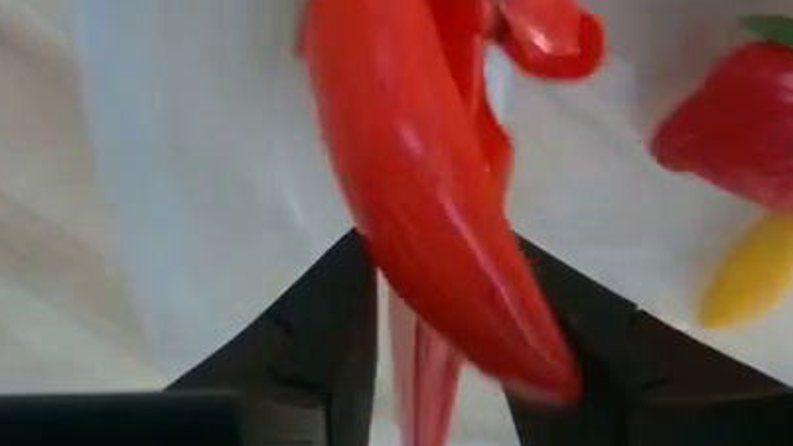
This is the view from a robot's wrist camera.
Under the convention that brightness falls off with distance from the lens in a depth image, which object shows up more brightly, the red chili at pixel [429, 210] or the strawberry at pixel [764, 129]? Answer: the red chili
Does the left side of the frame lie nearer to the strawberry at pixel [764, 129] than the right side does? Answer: no
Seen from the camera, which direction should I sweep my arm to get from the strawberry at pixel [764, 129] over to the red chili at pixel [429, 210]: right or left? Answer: left
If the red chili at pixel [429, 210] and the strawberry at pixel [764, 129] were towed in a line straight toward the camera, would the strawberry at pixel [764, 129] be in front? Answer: no
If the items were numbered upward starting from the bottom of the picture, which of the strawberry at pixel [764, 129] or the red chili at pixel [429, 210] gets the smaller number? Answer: the red chili
